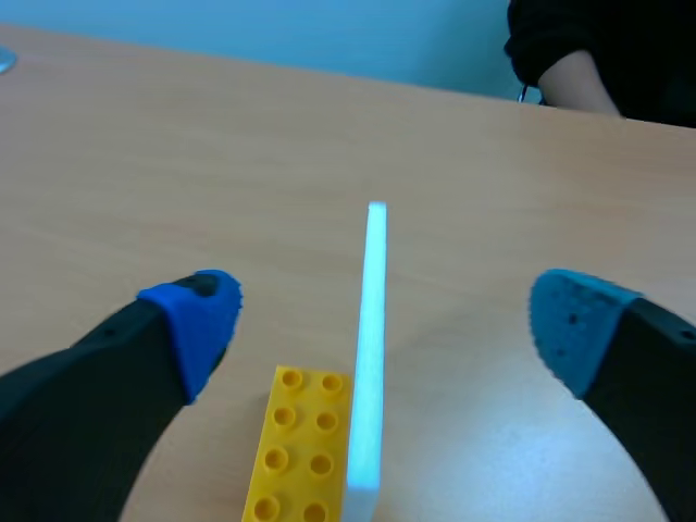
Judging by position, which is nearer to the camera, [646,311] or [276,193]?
[646,311]

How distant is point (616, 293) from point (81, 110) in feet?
1.320

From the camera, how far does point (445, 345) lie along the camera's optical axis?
0.223 meters

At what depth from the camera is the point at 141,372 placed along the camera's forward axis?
8.1 cm

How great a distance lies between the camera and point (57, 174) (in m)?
0.288

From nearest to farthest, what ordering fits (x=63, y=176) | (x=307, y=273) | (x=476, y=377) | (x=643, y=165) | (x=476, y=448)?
(x=476, y=448)
(x=476, y=377)
(x=307, y=273)
(x=63, y=176)
(x=643, y=165)

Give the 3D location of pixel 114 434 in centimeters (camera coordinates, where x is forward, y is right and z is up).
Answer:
(7.5, -4.2, -2.9)

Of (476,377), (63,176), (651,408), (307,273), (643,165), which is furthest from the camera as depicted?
(643,165)

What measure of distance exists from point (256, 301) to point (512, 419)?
14.1cm

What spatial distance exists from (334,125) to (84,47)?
0.281 m

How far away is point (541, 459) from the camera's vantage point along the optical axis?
187mm

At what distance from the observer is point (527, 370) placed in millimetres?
218

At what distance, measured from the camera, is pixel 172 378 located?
92 millimetres

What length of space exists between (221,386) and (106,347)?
0.433 feet

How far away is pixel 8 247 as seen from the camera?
9.46 inches

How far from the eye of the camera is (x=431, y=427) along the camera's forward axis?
0.192 meters

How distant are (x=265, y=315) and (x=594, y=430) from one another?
169 millimetres

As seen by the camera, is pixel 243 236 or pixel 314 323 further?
pixel 243 236

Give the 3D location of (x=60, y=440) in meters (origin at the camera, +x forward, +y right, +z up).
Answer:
(0.063, -0.043, -0.026)

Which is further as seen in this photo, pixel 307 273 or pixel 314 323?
pixel 307 273

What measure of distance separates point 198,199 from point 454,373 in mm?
196

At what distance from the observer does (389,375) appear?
20.8cm

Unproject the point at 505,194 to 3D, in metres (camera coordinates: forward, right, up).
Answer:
(0.326, 0.117, 0.057)
